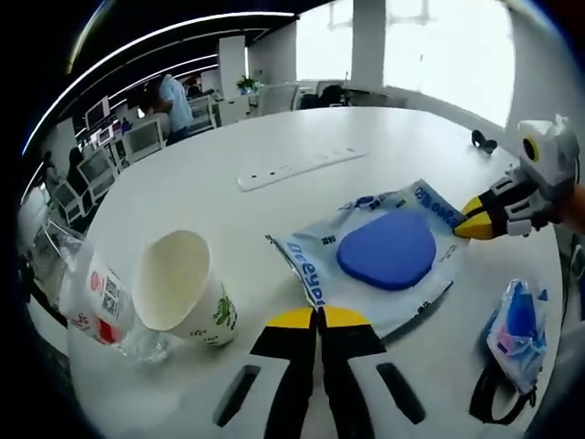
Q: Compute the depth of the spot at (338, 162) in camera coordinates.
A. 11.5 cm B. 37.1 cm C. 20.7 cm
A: B. 37.1 cm
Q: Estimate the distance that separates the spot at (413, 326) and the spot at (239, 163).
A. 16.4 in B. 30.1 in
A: A. 16.4 in
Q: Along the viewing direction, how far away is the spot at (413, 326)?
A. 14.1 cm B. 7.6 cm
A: A. 14.1 cm
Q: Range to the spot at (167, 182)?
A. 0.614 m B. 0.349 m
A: B. 0.349 m
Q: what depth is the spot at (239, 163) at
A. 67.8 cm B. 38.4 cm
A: B. 38.4 cm
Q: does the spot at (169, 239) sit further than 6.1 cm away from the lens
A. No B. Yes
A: B. Yes
